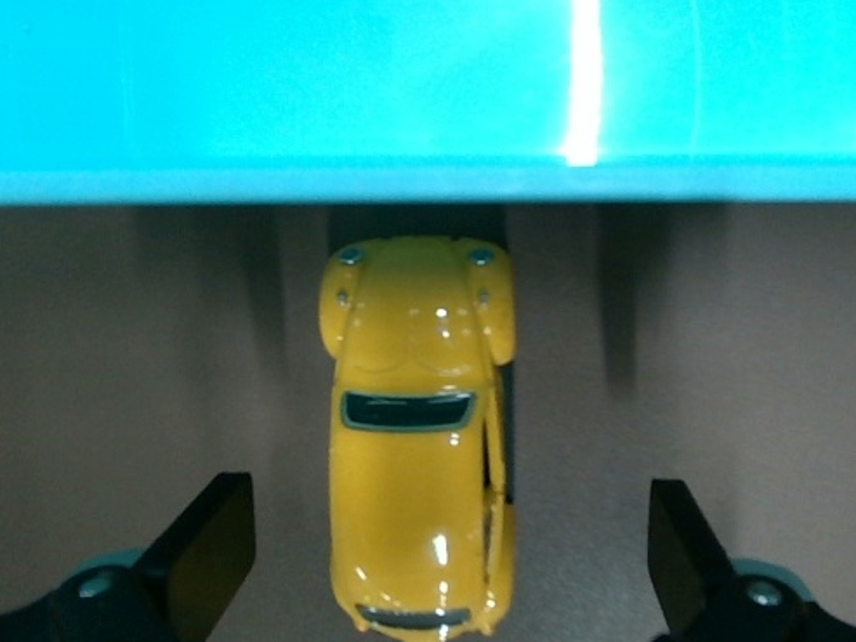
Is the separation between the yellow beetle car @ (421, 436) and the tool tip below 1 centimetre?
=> Nope
